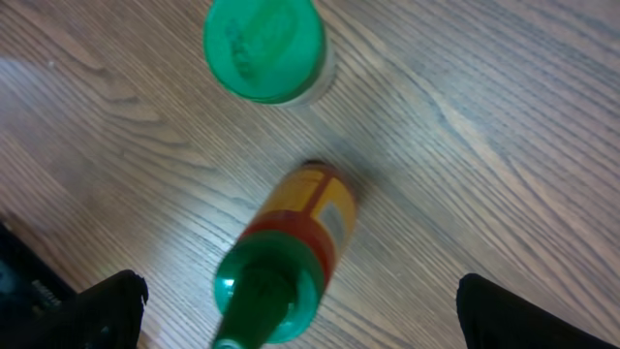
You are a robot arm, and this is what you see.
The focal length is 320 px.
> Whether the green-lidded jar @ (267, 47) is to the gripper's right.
No
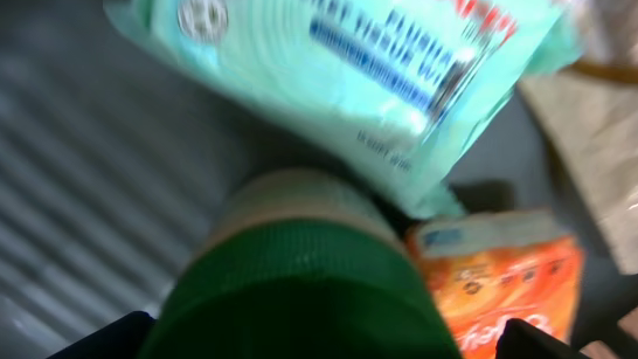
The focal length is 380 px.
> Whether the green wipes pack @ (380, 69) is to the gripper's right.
Yes
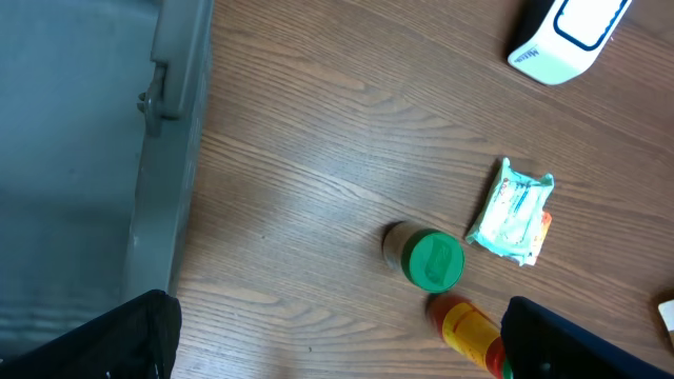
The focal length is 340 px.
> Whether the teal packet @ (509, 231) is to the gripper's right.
Yes
